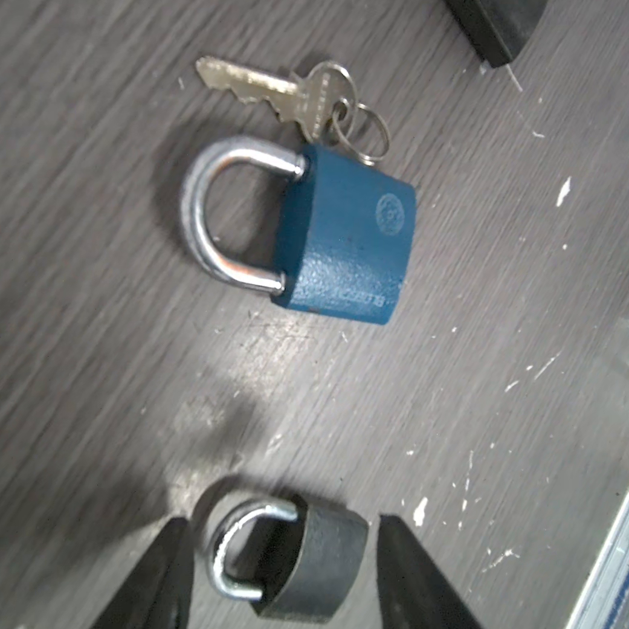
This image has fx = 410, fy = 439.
Operator: Euclidean distance to the gripper's fingertips: which is larger, that of the dark padlock at (301, 583) or that of the silver shackle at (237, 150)? Name the object.
Robot: The silver shackle.
Operator: Tell me the name of whichever is farther from the gripper's fingertips, the blue padlock at (349, 211) or the silver key.
Robot: The silver key.
